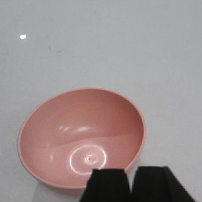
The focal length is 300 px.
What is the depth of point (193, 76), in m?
0.46
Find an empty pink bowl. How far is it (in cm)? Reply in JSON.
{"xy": [83, 137], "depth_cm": 36.9}
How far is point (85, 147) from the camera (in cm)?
36.2
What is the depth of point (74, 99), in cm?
36.7
